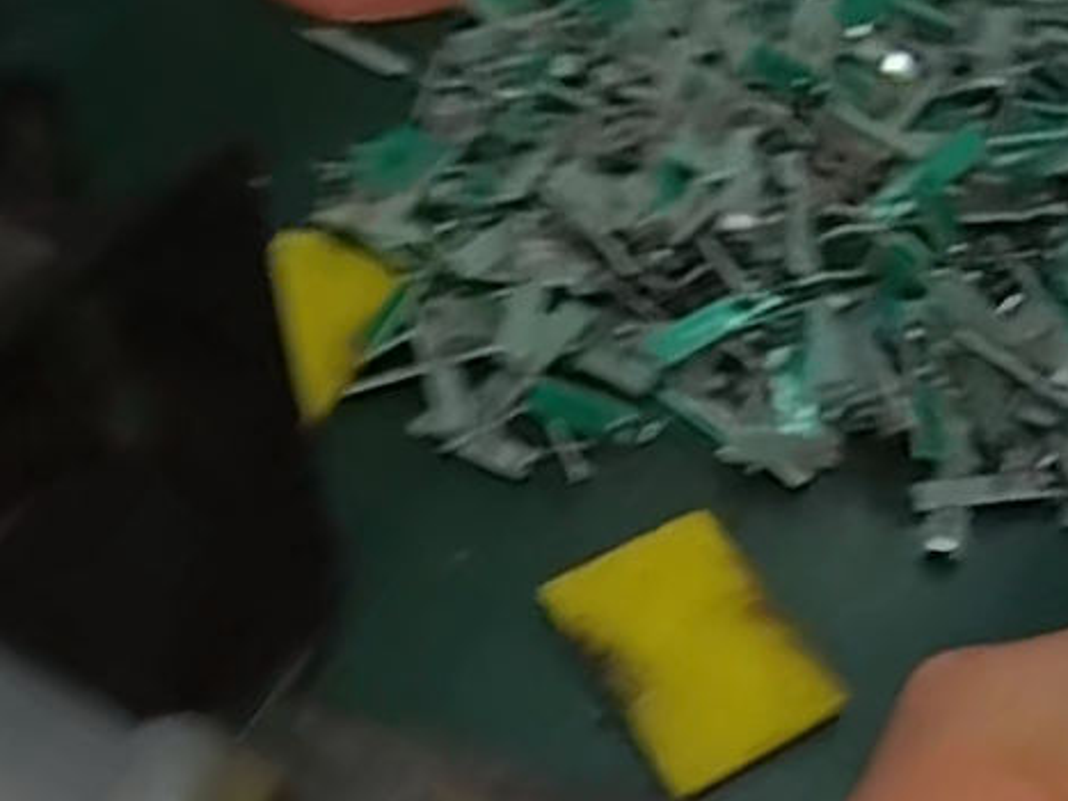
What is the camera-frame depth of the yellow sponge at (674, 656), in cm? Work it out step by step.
Opposite edges: (621, 545), (767, 759)
Actual span across the line of sight ≈ 5.4 cm
Span in the image = √((767 − 621)² + (759 − 545)²) = 259 px
Focal length ≈ 1360 px
Depth = focal length × actual span ÷ span in the image = 1360 × 5.4 ÷ 259 = 28.4 cm
